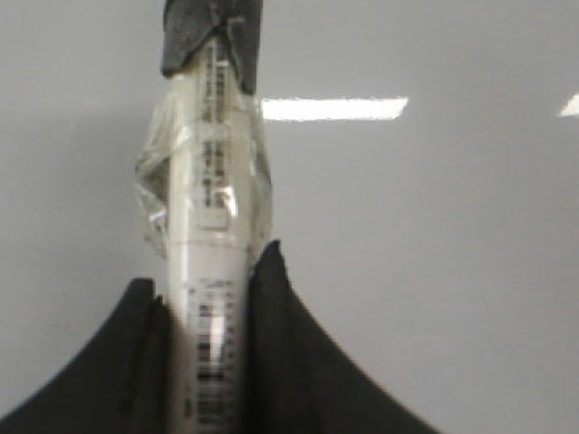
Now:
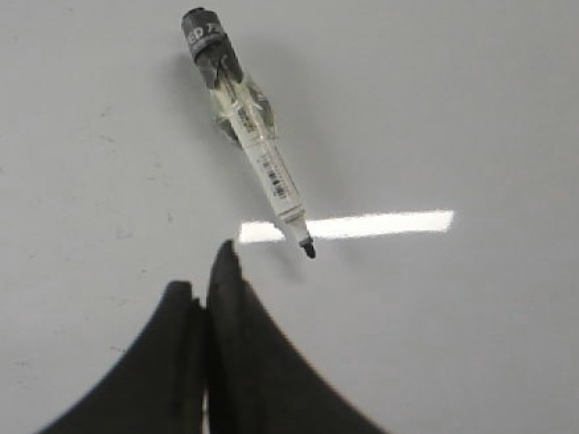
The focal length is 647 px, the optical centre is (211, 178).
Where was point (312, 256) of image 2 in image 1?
out of view
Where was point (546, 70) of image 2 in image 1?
out of view
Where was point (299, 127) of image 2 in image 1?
hidden
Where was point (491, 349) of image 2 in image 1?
out of view
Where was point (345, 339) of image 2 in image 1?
out of view
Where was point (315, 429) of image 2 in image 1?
on the gripper
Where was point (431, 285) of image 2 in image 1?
out of view
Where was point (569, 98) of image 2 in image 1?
out of view
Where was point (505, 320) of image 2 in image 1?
out of view
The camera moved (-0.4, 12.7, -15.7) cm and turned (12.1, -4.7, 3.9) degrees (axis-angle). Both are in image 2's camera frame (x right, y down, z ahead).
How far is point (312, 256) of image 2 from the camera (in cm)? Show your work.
Same point in image 1: out of view, so can't triangulate
Depth by eye ≈ 32.3 cm
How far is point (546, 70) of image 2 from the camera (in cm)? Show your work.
Same point in image 1: out of view, so can't triangulate
Depth by eye ≈ 35.1 cm
